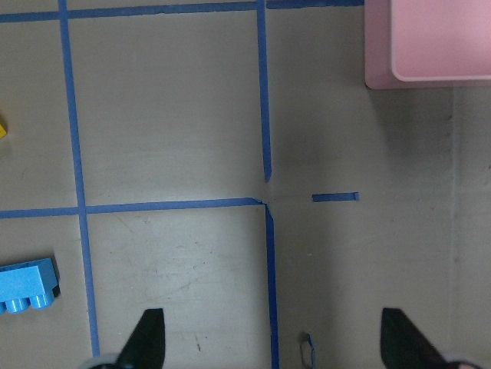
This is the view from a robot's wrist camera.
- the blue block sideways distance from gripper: Left 11.2 inches
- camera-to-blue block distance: 17.1 inches
